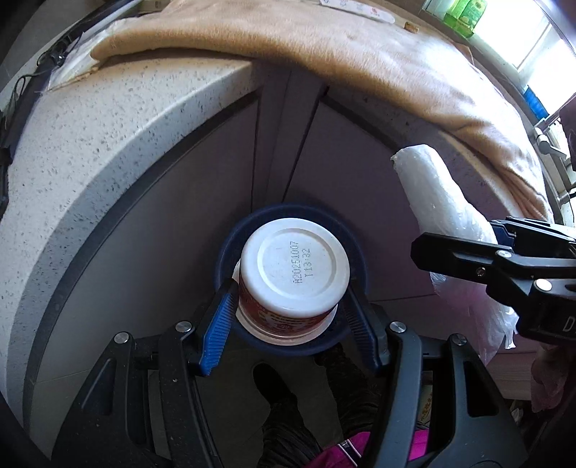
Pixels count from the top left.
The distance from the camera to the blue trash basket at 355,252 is 37 cm.
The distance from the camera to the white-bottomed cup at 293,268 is 10 cm.
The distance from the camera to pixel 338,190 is 34 cm.
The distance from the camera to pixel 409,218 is 28 cm.
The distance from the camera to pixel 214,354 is 7 cm.
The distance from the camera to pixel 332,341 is 31 cm.
